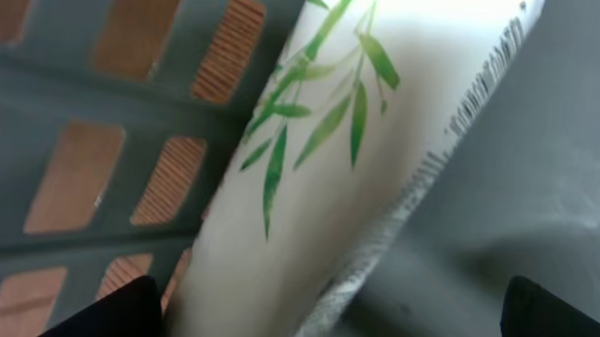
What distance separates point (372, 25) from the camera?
73 millimeters.

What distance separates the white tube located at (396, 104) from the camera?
72 millimeters.

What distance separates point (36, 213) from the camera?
82 millimeters.

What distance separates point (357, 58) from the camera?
74 millimeters.

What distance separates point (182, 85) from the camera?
89 millimeters.

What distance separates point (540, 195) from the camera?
104 millimeters.

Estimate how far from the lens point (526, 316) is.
74 millimeters.

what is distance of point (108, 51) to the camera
73 millimeters.

